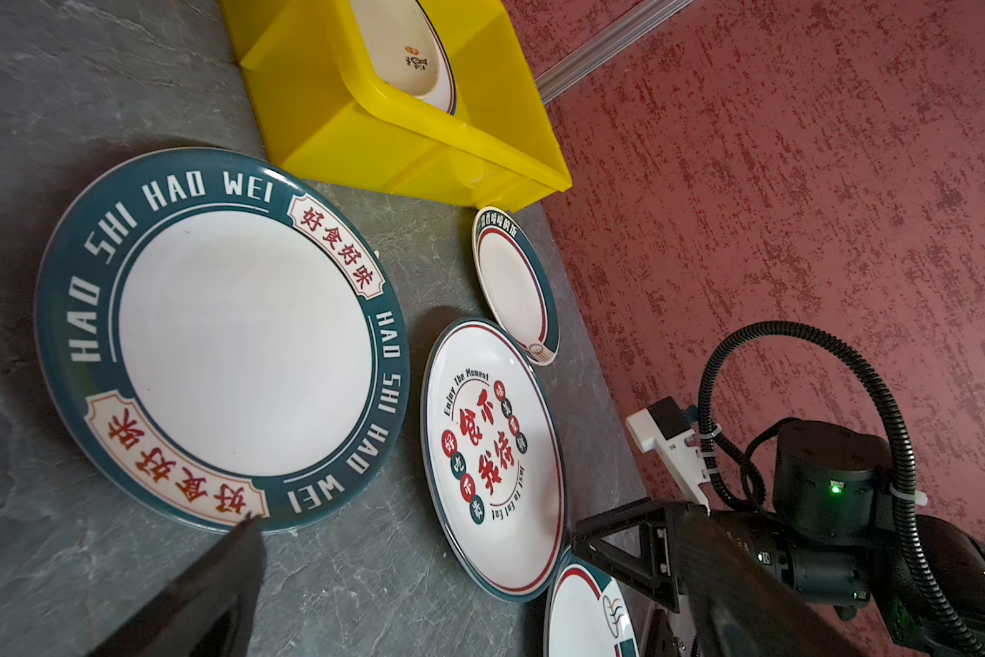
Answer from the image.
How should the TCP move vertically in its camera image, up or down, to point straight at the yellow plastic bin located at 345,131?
Up.
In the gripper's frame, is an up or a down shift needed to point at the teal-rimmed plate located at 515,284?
Down.
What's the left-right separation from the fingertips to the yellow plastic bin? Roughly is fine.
Left by 7 centimeters.
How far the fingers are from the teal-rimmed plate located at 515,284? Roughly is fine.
About 42 centimeters.
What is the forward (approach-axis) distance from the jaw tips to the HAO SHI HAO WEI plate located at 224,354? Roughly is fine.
About 11 centimeters.
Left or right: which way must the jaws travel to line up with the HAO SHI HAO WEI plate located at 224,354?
Left.
